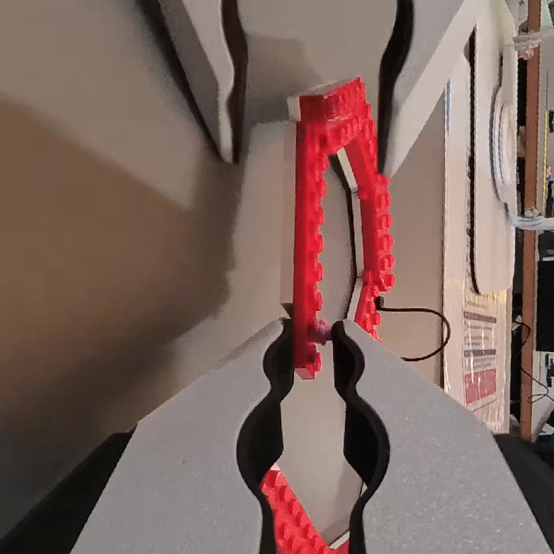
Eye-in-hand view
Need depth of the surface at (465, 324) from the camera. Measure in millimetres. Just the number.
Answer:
381
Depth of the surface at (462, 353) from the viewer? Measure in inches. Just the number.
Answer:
15
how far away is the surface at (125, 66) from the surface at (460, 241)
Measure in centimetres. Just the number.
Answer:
28
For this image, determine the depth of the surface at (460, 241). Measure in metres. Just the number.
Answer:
0.37
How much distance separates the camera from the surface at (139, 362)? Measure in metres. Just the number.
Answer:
0.13
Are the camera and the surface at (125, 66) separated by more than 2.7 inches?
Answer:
yes
